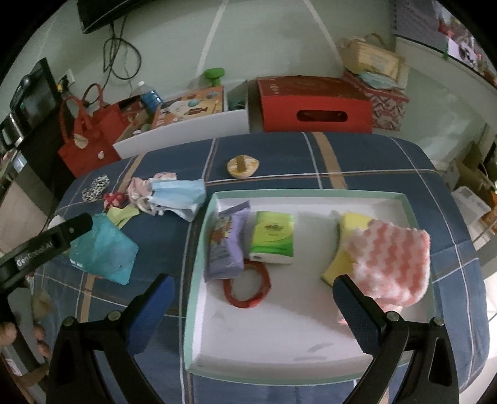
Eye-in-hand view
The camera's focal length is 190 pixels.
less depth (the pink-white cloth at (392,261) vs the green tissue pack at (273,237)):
pink-white cloth
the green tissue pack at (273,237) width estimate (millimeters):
46
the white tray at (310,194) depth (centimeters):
25.3
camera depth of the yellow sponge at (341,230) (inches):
8.5
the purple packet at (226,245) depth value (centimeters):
20.8
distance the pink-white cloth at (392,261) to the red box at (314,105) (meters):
0.455
